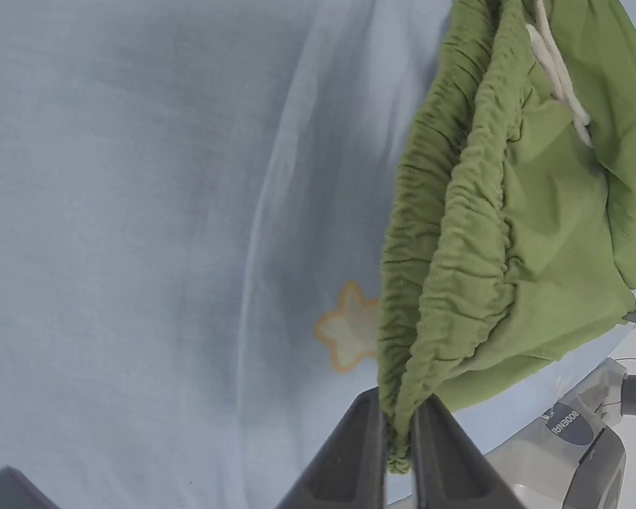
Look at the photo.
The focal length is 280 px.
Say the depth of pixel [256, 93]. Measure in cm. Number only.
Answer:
8.3
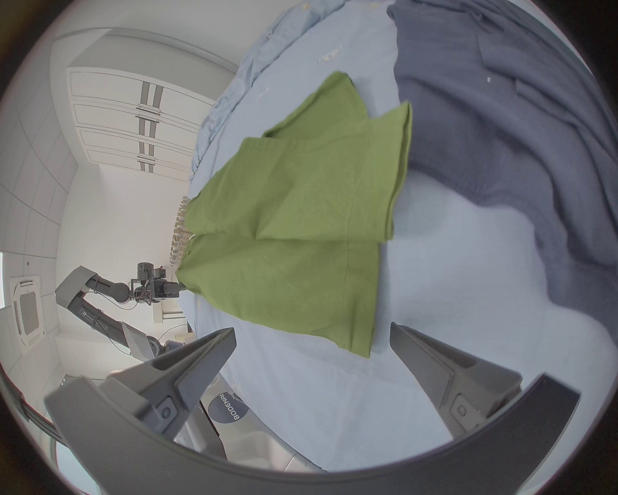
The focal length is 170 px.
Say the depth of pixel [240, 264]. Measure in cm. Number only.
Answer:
18.1
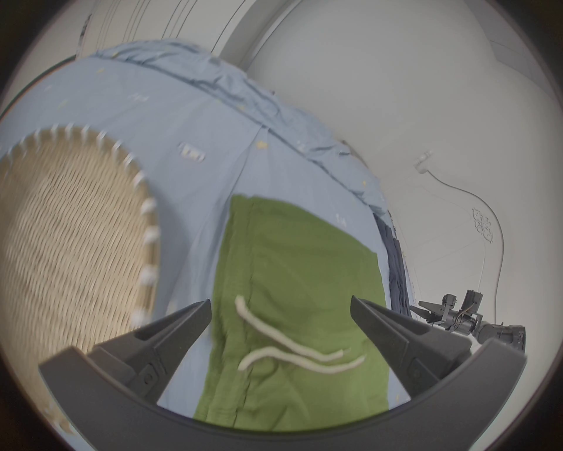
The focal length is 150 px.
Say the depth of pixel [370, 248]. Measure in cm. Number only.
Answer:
48.4
